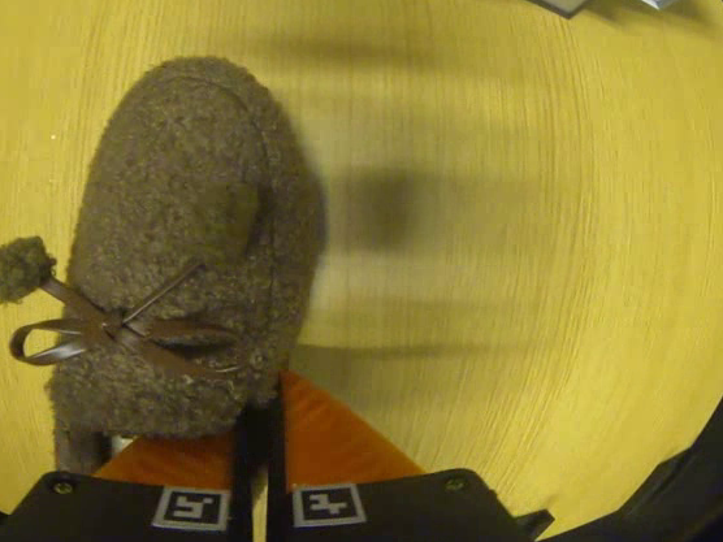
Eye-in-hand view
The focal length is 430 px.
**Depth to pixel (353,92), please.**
About 0.162 m

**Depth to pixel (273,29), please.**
About 0.152 m

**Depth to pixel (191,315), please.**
About 0.108 m

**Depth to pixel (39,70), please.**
About 0.141 m

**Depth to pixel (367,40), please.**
About 0.158 m

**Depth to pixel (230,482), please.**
About 0.082 m

